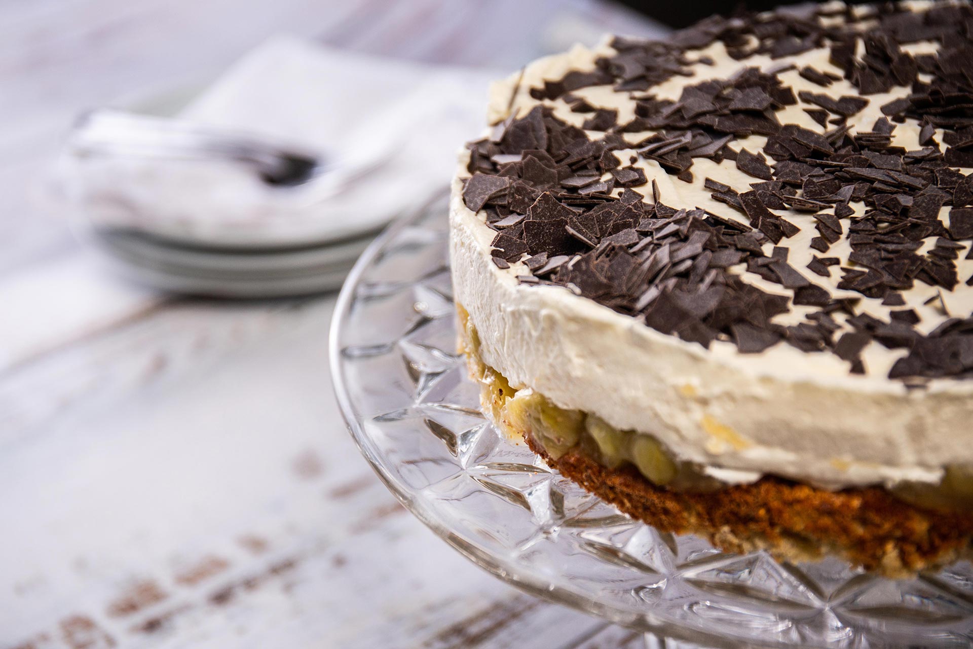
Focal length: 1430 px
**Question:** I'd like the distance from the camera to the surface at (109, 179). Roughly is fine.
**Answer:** ~62 centimeters

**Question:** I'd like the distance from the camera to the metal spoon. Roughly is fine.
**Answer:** ~64 centimeters

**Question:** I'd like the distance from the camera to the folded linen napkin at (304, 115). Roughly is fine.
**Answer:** ~69 centimeters

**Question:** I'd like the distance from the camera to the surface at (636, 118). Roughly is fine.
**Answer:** ~49 centimeters

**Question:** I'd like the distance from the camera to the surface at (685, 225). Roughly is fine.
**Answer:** ~44 centimeters

